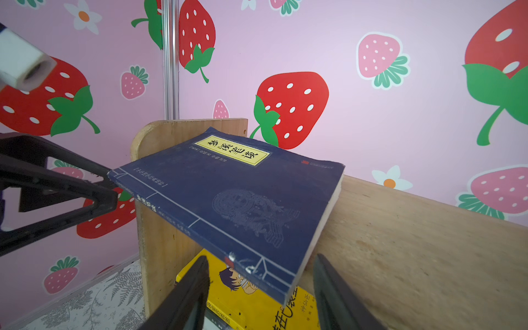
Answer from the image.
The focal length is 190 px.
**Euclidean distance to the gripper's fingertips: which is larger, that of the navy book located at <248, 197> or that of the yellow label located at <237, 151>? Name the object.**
the yellow label

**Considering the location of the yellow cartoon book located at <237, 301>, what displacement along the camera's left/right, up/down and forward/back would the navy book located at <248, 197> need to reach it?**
left: 2.1 centimeters, then down: 14.6 centimeters, then forward: 10.2 centimeters

